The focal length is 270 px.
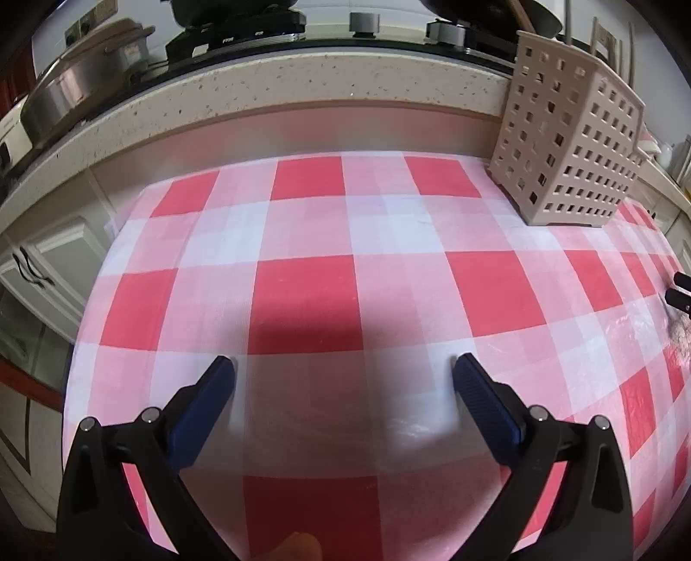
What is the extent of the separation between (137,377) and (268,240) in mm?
116

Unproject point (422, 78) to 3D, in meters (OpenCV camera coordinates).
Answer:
(0.058, -0.153, 0.149)

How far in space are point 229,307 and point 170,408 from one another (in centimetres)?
7.1

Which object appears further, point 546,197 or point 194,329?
point 546,197

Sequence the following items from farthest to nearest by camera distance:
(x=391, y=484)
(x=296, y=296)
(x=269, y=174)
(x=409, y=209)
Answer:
(x=269, y=174)
(x=409, y=209)
(x=296, y=296)
(x=391, y=484)

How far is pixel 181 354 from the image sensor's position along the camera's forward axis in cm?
11.7

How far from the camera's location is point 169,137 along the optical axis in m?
0.18

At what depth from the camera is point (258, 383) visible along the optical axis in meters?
0.11

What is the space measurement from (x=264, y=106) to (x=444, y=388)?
22.9cm

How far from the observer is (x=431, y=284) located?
14.2 centimetres

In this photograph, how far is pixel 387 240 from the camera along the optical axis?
0.526 ft

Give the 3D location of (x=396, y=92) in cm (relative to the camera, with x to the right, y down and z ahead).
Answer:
(3.9, -14.4, 16.0)

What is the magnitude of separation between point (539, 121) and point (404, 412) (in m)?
0.21

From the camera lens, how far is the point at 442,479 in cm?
8.5

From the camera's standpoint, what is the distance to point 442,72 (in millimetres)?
143

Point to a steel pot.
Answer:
(87, 82)

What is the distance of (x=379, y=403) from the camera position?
0.11 meters

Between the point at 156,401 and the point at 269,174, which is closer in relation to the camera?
the point at 156,401
